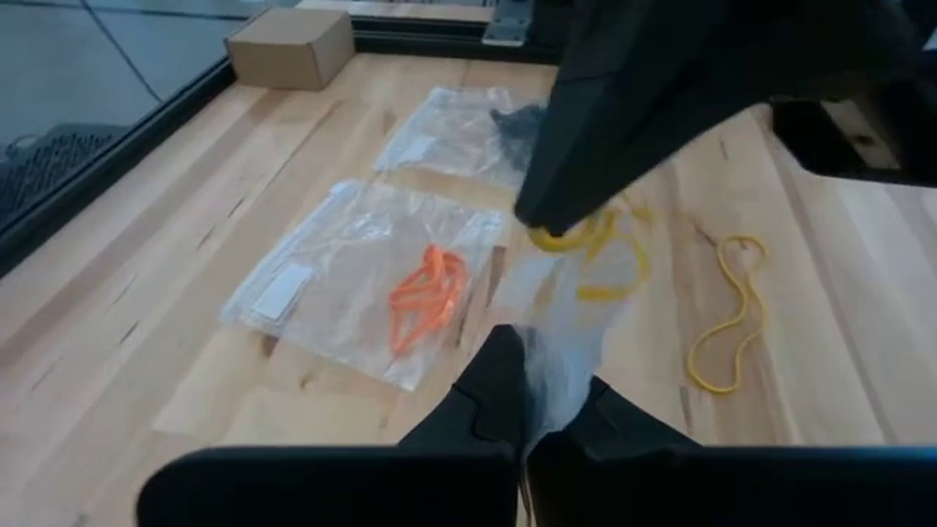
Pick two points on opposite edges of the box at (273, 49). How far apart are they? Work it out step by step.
Real size ~ 14.1 cm
Endpoints: (227, 49), (353, 49)
Size in the image = 353 - 227 = 126 px
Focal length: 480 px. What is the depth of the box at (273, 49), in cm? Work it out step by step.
Depth = focal length * real size / size in the image = 480 * 14.1 / 126 = 53.7 cm
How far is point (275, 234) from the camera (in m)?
0.371
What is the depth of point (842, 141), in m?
0.154
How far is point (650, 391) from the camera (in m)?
0.275
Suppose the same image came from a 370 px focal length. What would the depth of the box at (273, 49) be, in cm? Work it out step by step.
Depth = focal length * real size / size in the image = 370 * 14.1 / 126 = 41.4 cm
